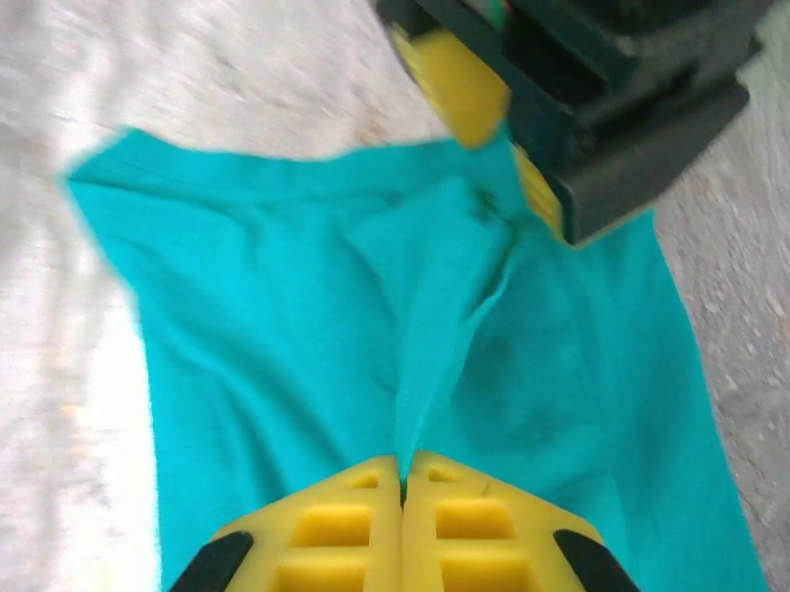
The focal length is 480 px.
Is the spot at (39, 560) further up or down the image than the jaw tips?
In the image, the spot at (39, 560) appears further down.

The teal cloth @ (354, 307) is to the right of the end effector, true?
nope

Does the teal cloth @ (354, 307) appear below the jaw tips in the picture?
Nope.

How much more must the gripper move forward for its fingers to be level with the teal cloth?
That'd be 9.5 centimetres.

